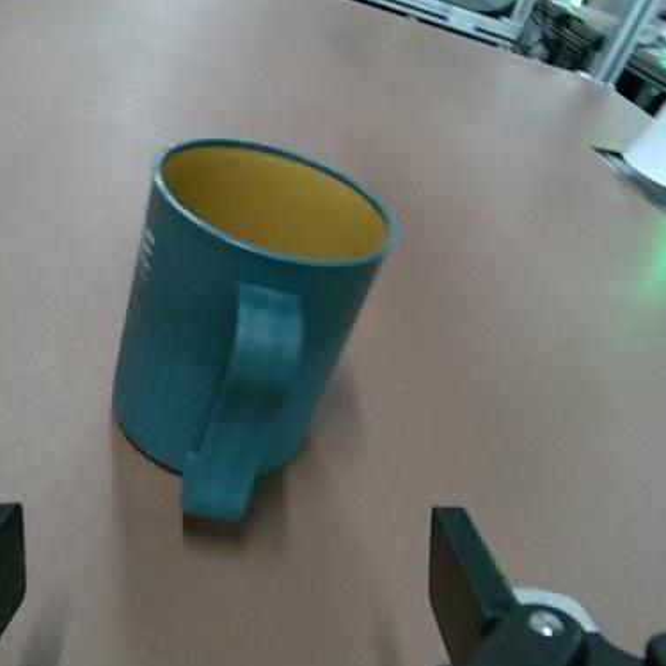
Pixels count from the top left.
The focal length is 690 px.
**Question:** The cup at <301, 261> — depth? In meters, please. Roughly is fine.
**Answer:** 0.18 m.

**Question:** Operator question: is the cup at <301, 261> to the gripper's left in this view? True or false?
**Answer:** False.

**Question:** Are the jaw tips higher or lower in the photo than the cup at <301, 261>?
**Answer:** Lower.

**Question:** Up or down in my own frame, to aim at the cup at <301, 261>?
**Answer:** Up.

